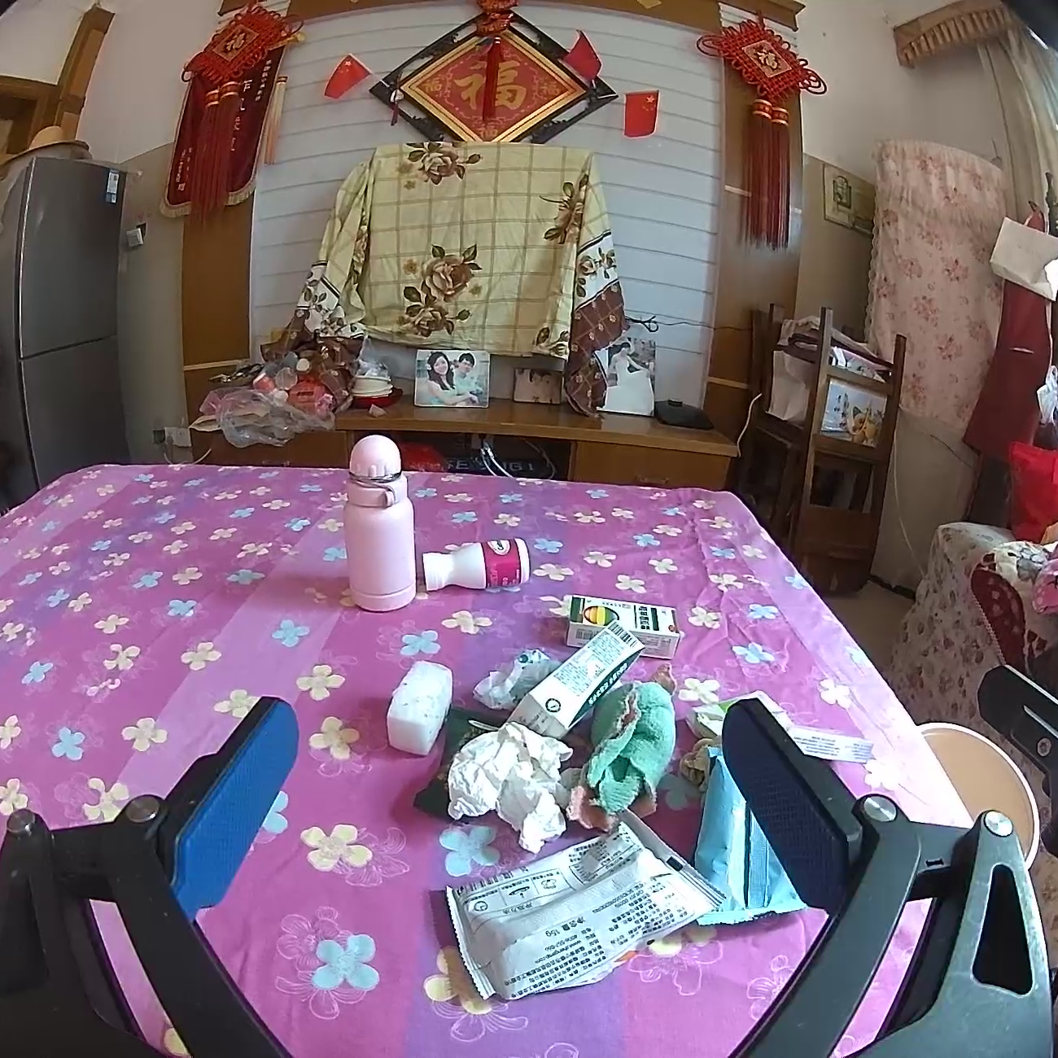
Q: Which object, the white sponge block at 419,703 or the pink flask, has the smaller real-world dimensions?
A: white sponge block
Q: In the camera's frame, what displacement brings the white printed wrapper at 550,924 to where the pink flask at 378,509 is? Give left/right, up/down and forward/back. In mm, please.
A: left by 138, up by 228, forward by 240
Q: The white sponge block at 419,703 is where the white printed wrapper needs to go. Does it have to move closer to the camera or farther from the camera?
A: farther
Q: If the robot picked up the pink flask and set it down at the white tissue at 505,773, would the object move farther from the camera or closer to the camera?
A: closer
